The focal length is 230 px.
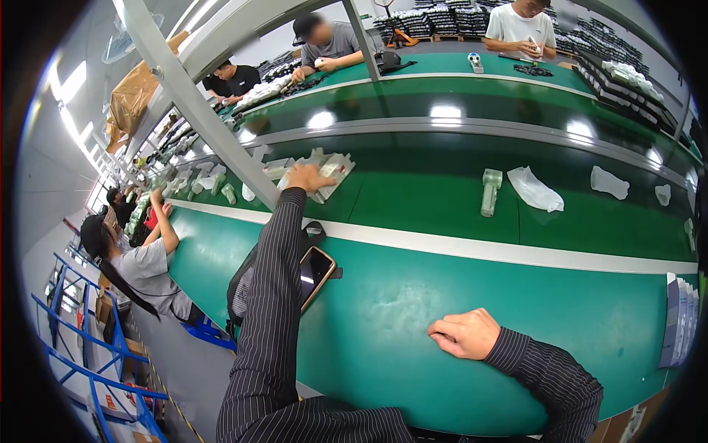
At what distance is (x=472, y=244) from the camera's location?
0.415m

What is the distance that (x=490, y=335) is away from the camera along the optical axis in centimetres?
28.1

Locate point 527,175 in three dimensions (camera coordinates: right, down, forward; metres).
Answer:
(0.398, -0.109, 0.448)

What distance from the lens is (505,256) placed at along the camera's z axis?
1.225ft

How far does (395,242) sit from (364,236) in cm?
7.3

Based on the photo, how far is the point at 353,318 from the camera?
42.2cm

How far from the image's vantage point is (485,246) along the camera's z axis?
1.329ft

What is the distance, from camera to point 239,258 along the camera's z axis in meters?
0.601

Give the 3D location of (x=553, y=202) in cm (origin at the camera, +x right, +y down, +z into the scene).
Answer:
(41.5, -3.7, 37.4)

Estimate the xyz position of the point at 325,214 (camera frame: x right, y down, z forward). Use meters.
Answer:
(-0.112, -0.012, 0.600)

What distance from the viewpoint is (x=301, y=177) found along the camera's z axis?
0.511 metres

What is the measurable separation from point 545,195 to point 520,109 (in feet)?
4.141

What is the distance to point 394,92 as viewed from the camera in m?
1.042

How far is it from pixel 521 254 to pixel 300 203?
457 mm

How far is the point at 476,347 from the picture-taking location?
0.278m

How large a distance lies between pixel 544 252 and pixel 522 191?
152mm

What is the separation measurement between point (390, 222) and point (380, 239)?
0.182ft
